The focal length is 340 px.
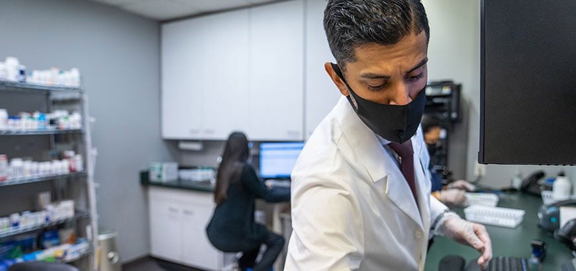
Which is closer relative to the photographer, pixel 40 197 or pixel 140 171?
pixel 40 197

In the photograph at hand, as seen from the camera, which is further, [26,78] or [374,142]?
[26,78]

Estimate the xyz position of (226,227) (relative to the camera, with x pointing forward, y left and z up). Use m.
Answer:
(2.34, 0.43, -0.64)

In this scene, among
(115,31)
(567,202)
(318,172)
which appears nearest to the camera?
(318,172)

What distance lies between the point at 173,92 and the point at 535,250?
329cm

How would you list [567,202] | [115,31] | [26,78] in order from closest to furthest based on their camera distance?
1. [567,202]
2. [26,78]
3. [115,31]

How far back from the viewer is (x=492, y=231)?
1363 mm

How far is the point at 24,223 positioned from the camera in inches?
89.0

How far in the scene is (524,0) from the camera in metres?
0.48

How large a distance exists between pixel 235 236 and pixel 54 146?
5.36 feet

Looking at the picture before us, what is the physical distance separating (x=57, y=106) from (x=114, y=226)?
1208 millimetres

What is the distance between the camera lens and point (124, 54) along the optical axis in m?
3.24

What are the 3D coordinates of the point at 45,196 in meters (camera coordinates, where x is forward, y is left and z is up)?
(2.53, 1.82, -0.46)

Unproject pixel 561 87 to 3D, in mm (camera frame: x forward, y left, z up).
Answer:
(474, -383, 67)

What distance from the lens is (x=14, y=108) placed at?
8.03 ft

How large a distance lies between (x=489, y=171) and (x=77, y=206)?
3.19 metres

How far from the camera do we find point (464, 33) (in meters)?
2.10

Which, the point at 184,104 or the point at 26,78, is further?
the point at 184,104

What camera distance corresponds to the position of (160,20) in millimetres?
3547

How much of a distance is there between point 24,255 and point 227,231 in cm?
137

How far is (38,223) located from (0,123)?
72 centimetres

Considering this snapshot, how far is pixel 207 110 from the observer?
132 inches

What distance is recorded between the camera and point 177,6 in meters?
3.12
